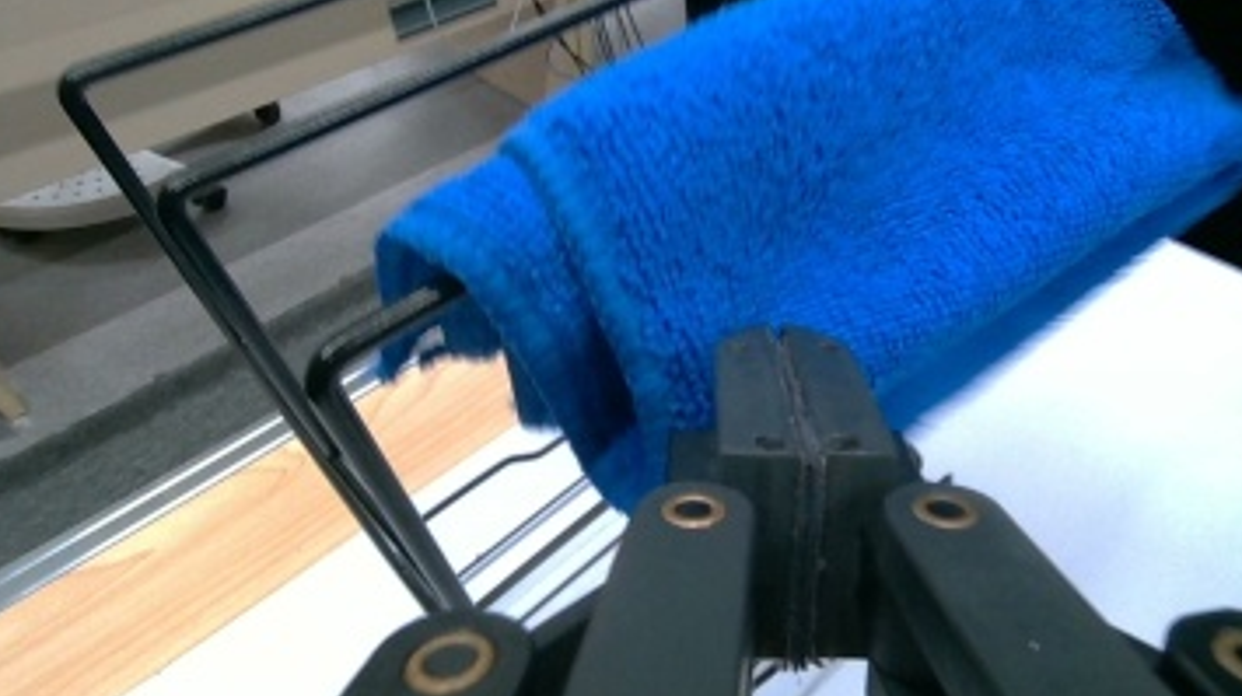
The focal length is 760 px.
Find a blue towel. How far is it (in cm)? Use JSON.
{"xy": [893, 155], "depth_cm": 14.3}
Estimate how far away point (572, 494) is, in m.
0.38
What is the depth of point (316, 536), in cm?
38.8
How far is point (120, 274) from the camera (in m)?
1.41
